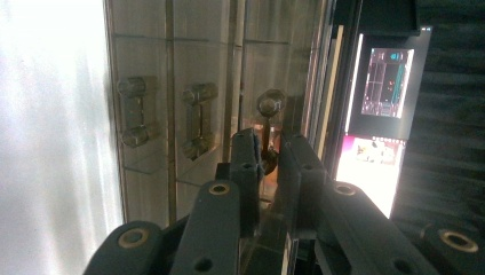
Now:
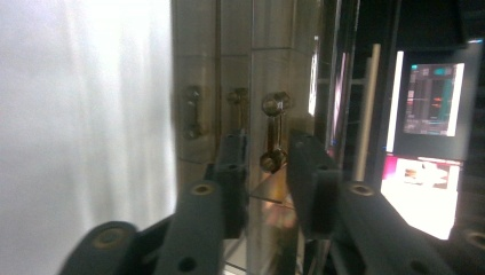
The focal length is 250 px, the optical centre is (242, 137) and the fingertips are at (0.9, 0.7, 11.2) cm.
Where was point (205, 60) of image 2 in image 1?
[153, 42]
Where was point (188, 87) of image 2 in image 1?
[131, 78]
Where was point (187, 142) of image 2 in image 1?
[131, 149]
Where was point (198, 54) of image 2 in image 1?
[144, 32]
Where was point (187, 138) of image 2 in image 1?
[132, 142]
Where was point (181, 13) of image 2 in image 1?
out of view
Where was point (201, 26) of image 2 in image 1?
out of view
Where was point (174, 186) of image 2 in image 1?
[119, 198]
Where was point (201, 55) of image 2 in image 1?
[148, 34]
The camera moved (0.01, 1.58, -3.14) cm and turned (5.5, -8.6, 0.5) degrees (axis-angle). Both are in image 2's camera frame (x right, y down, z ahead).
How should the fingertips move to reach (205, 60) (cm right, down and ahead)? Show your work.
Same point in image 1: (153, 42)
Lens distortion: small
With the camera's turn undone = (153, 42) rotated by (-5.5, 8.6, -0.5) degrees = (195, 72)
Disparity in y = 72 − 60 = 12 px
Pixels from centre = 72 − 137 = -65 px
Depth = (focal length × move down − pixels from centre × move ahead) / disparity = (250 × 1.58 − (-65) × (-3.14)) / 12 = (395 − 204.1) / 12 = 190.9 / 12 = 15.9 cm
Right of the camera = (x − centre x) × depth / focal length = (205 − 242) × 15.9 / 250 = -2.4 cm
Down from the camera = (y − centre y) × depth / focal length = (60 − 137) × 15.9 / 250 = -4.9 cm
From the fingertips = (right, down, depth) − fingertips = (-2.4, -4.9, 15.9) − (0.9, 0.7, 11.2) = (-3.3, -5.6, 4.7) cm
Between the fingers? no
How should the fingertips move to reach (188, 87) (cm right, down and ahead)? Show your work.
Same point in image 1: (131, 78)
Lens distortion: small
With the camera's turn undone = (131, 78) rotated by (-5.5, 8.6, -0.5) degrees = (175, 106)
Disparity in y = 106 − 87 = 19 px
Pixels from centre = 106 − 137 = -31 px
Depth = (focal length × move down − pixels from centre × move ahead) / disparity = (250 × 1.58 − (-31) × (-3.14)) / 19 = (395 − 97.34) / 19 = 297.66 / 19 = 15.7 cm
Right of the camera = (x − centre x) × depth / focal length = (188 − 242) × 15.7 / 250 = -3.4 cm
Down from the camera = (y − centre y) × depth / focal length = (87 − 137) × 15.7 / 250 = -3.1 cm
From the fingertips = (right, down, depth) − fingertips = (-3.4, -3.1, 15.7) − (0.9, 0.7, 11.2) = (-4.3, -3.8, 4.5) cm
Between the fingers? no
